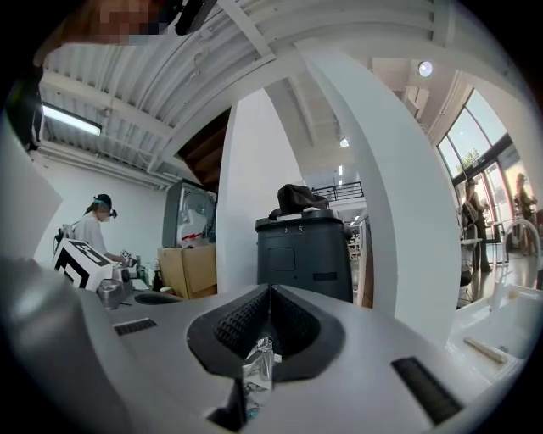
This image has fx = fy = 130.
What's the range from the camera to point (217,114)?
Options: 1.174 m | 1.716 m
1.174 m

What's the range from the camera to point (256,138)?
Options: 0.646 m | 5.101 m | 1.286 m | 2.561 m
1.286 m

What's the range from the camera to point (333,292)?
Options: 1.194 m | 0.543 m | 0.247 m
0.543 m

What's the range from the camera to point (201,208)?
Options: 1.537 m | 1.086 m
1.537 m

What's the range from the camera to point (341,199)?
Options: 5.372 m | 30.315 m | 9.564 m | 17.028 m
5.372 m

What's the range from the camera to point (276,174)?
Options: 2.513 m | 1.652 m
1.652 m

